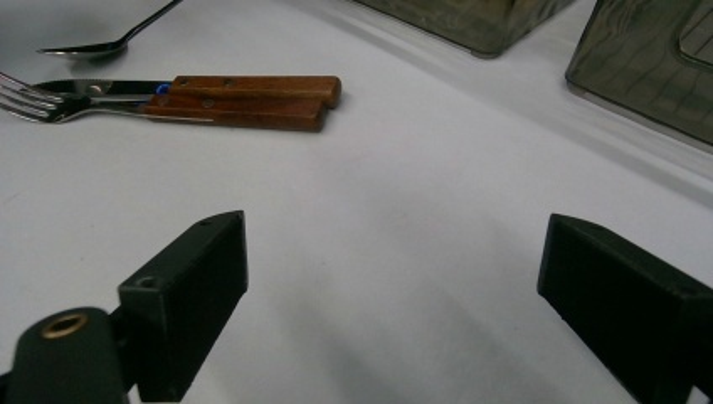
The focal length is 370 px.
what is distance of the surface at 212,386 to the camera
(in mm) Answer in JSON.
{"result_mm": 117}
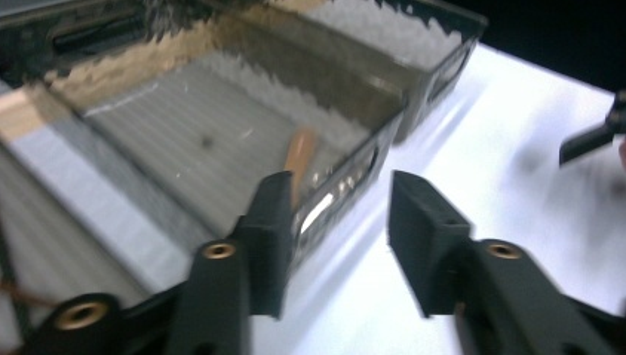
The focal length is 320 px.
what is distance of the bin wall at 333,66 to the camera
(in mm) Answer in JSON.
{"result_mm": 240}
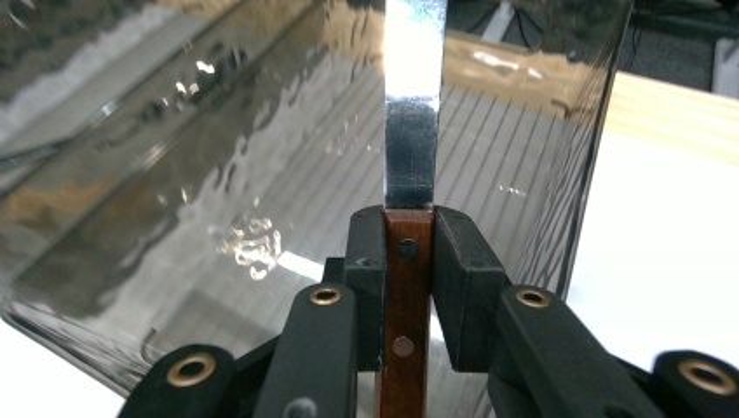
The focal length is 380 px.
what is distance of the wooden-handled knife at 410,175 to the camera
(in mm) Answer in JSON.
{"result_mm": 91}
